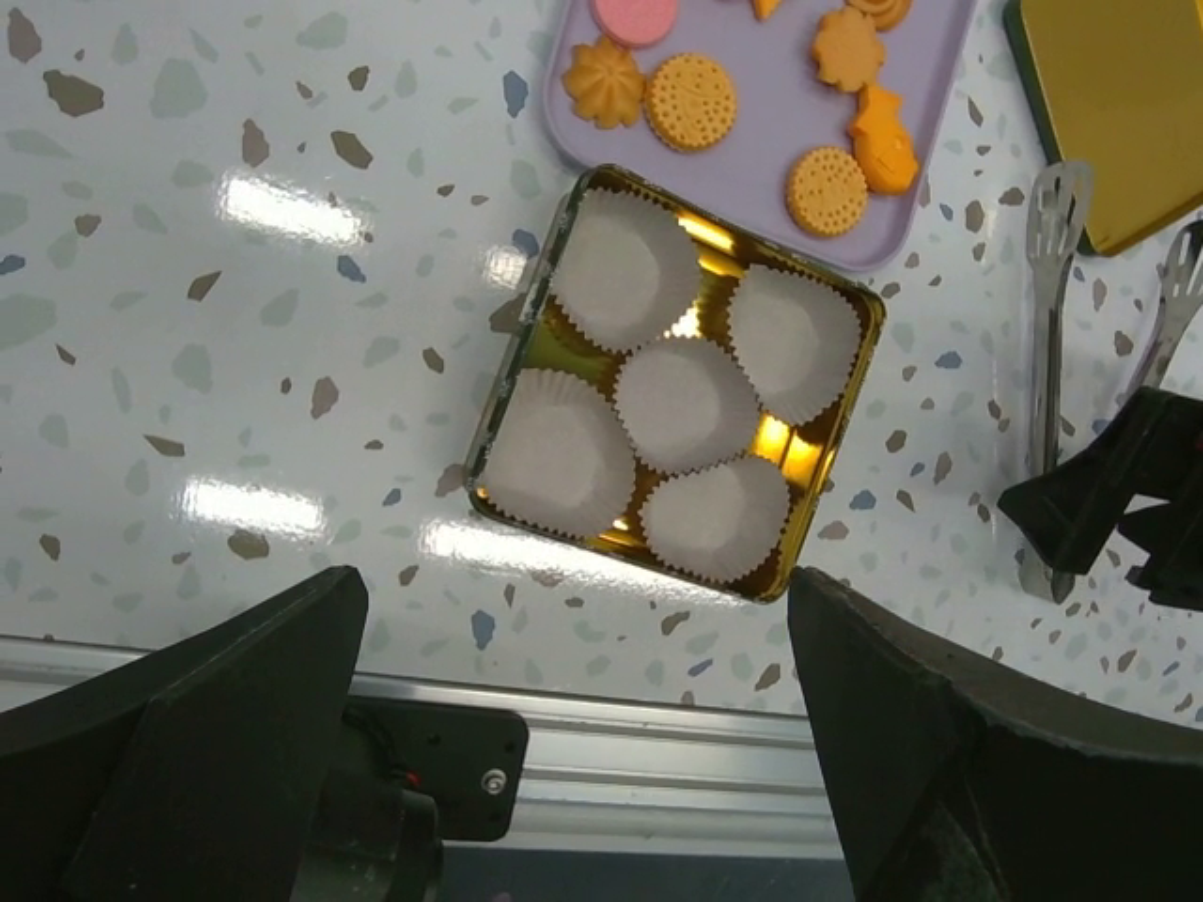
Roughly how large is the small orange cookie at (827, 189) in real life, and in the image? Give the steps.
Actual span ≈ 4.8 cm
Endpoints: (827, 147), (827, 235)
Span in pixels = 235 − 147 = 88 px
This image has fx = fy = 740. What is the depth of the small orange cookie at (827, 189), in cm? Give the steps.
Depth = focal length × actual span ÷ span in pixels = 740 × 4.8 ÷ 88 = 40.4 cm
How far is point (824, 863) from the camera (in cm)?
46.3
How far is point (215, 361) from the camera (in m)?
0.34
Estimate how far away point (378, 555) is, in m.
0.37
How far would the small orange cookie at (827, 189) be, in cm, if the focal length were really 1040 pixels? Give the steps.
Depth = focal length × actual span ÷ span in pixels = 1040 × 4.8 ÷ 88 = 56.7 cm
